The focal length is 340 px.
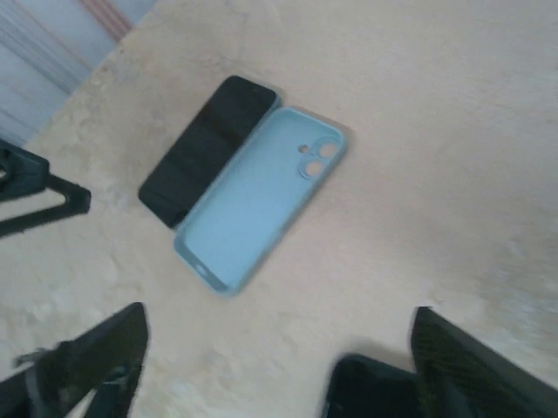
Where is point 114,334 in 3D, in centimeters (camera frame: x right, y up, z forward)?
(-4.0, -3.1, 8.3)

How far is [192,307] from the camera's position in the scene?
25.4 centimetres

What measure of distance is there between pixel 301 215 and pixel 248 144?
79 millimetres

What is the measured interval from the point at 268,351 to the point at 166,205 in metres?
0.148

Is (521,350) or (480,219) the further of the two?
(480,219)

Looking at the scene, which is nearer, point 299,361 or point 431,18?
point 299,361

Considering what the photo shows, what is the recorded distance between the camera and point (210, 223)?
0.896ft

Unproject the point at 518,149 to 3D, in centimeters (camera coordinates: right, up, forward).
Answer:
(15.2, 3.6, 21.4)

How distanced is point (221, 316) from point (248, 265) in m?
0.041

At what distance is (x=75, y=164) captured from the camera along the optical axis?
37.8cm

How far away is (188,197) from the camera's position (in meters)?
0.288

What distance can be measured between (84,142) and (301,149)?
0.268 meters

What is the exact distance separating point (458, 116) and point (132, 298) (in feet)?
0.926

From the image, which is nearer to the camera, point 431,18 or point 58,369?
point 58,369

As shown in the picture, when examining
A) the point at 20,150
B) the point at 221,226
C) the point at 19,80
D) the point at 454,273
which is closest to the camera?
the point at 20,150

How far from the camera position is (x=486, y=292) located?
19.1 cm

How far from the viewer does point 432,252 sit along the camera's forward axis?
20.9 centimetres

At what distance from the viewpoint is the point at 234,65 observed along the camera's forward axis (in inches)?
13.57

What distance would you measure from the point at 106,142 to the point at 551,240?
39.5 centimetres

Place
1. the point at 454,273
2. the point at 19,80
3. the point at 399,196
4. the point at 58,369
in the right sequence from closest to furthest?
the point at 58,369
the point at 454,273
the point at 399,196
the point at 19,80

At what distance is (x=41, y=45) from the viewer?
44.7 centimetres

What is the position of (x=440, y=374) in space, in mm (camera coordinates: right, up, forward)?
(40, -41, 84)

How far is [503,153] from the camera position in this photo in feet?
0.711
